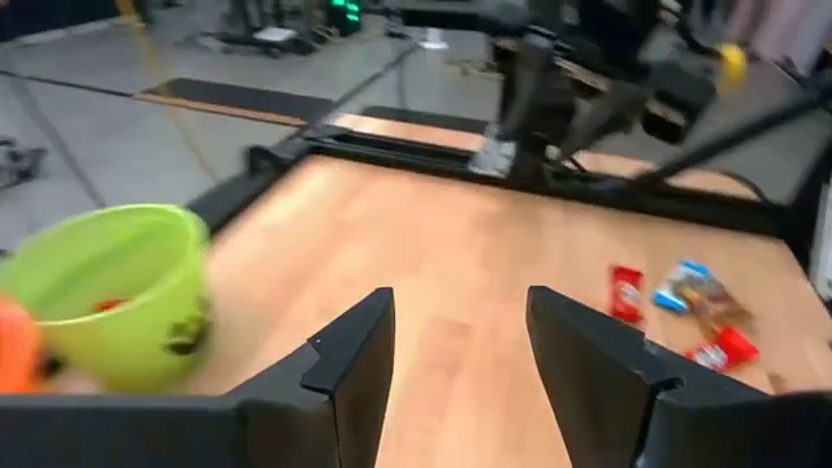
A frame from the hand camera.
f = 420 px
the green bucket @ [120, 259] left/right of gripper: left
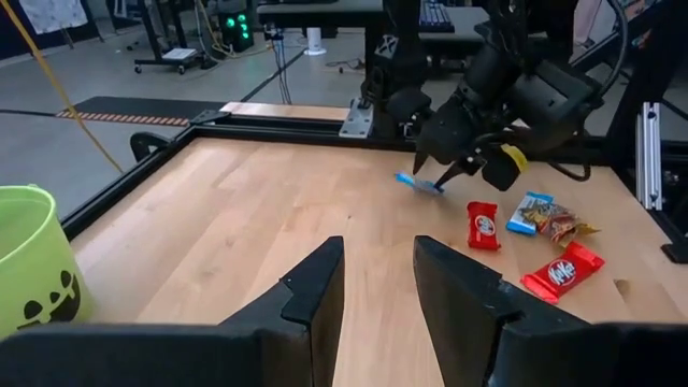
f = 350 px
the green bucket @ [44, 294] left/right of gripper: left
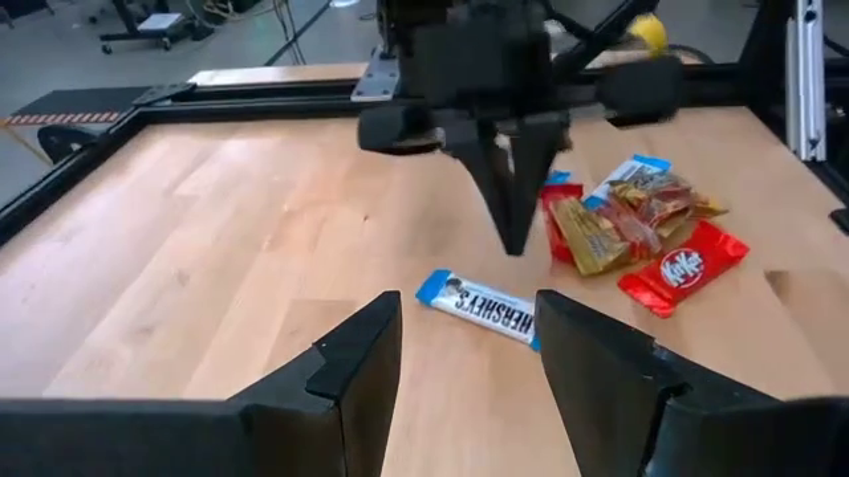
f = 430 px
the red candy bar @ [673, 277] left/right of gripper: right
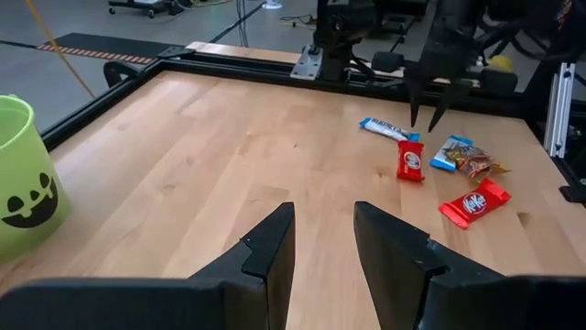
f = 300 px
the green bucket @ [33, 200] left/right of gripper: left
